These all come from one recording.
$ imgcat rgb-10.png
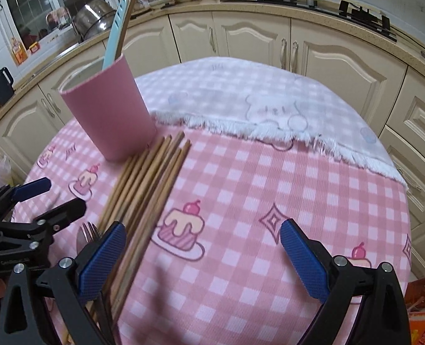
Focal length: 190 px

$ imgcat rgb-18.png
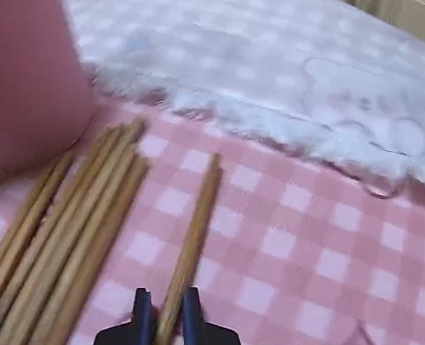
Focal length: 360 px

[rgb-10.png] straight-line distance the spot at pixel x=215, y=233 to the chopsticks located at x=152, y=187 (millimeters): 76
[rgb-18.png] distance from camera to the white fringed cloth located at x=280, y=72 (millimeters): 206
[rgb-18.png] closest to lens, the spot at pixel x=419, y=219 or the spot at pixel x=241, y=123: spot at pixel x=419, y=219
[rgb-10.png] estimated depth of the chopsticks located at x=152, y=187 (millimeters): 181
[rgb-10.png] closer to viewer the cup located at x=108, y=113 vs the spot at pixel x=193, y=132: cup located at x=108, y=113
